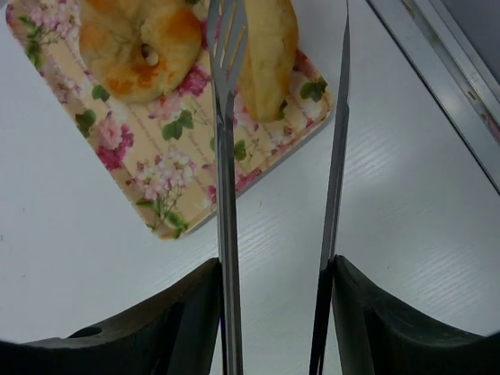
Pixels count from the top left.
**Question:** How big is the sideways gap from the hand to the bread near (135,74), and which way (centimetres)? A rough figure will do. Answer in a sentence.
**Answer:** That's 13 centimeters left.

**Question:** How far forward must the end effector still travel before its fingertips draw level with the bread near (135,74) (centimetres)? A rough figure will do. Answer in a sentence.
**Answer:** The bread near (135,74) is 23 centimeters ahead.

